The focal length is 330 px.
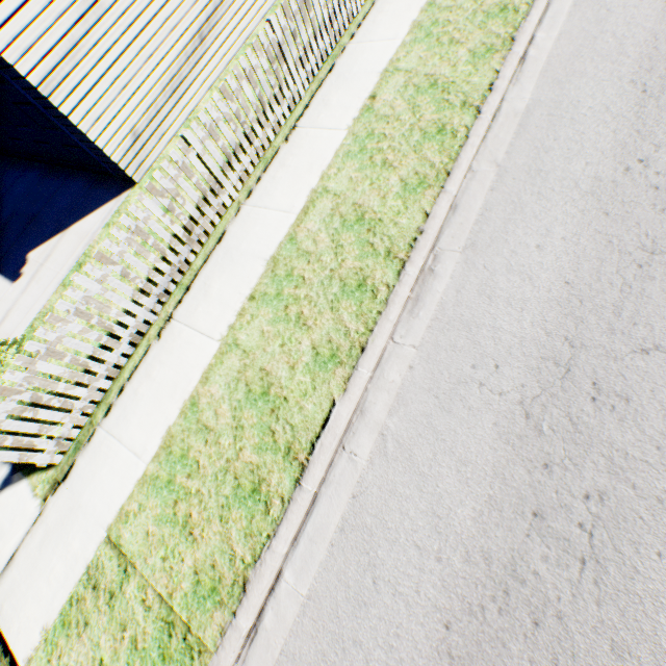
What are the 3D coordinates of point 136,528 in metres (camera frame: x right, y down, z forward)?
(-2.29, 2.28, 3.89)

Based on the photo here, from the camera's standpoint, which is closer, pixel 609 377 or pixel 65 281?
pixel 609 377

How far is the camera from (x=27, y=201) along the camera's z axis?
28.5 ft

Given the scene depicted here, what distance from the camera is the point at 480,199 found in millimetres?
4277

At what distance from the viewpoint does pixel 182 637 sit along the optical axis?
3.27 meters

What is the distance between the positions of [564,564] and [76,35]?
971cm

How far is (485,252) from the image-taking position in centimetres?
396

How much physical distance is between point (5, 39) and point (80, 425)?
5.90m

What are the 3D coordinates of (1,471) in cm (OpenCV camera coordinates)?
(-495, 207, 497)

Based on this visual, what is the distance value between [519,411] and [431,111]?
448 cm

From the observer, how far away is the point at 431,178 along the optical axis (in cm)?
452

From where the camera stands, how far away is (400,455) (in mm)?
3391

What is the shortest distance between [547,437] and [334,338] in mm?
2353

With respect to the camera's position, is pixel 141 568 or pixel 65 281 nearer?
pixel 141 568

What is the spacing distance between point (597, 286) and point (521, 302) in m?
0.71

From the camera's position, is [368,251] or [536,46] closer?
[368,251]

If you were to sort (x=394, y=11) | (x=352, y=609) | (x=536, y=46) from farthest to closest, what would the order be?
(x=394, y=11) → (x=536, y=46) → (x=352, y=609)

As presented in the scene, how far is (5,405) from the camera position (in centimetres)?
398

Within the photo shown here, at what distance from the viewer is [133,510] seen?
4.00 metres

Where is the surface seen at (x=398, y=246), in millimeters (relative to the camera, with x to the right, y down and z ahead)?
(832, -1112, 4262)

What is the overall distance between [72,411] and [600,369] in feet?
22.0

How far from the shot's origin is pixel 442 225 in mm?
4309

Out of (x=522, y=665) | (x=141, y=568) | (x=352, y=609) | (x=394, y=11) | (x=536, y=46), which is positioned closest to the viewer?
(x=522, y=665)
